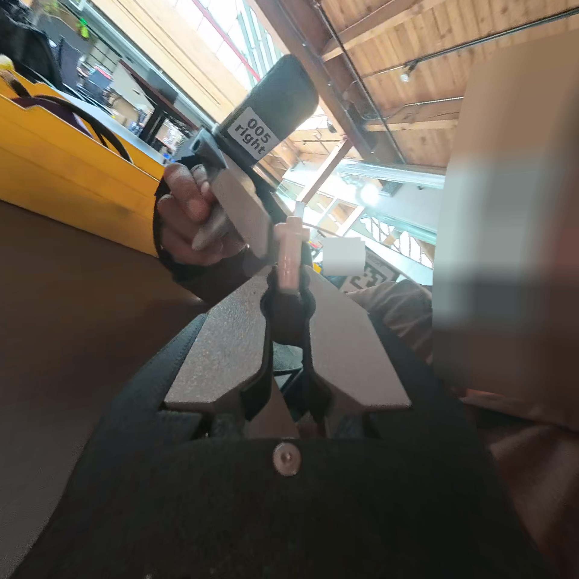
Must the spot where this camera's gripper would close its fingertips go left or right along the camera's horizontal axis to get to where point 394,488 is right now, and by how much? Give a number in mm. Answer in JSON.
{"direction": "right", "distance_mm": 20}

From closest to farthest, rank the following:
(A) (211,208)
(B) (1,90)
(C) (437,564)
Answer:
1. (C) (437,564)
2. (A) (211,208)
3. (B) (1,90)

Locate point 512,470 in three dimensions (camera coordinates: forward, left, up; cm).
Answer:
(25.3, -23.3, -18.9)

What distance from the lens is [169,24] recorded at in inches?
179.03

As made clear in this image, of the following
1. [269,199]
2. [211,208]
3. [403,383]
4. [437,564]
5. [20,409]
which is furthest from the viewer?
[269,199]

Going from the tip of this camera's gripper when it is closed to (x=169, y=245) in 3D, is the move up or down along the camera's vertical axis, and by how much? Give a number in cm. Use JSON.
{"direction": "up", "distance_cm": 2.6}

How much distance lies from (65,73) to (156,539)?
11.823 ft

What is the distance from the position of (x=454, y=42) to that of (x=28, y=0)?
621.6 centimetres

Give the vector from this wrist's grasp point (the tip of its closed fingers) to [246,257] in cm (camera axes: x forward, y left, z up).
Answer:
(5.7, 3.7, 1.3)

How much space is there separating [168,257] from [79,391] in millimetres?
137

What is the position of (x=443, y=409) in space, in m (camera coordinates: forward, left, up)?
(0.063, -0.040, -0.031)

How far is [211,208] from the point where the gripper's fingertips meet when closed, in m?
0.076

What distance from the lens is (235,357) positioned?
3.02 inches

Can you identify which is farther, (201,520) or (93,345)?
(93,345)

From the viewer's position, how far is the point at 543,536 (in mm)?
220

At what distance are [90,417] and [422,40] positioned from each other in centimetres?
403.6

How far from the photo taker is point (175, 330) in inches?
10.05

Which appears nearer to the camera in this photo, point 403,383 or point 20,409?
point 403,383

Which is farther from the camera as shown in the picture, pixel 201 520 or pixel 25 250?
pixel 25 250

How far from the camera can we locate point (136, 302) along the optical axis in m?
0.252

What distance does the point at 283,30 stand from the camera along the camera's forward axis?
3296mm

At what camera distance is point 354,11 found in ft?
9.439

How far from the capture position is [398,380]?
7.0cm

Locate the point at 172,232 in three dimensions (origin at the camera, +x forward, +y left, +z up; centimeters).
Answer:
(21.4, 10.4, 5.0)

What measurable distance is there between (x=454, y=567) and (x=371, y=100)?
4.562 metres

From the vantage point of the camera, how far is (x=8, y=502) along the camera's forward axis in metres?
0.097

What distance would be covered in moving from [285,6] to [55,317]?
15.341ft
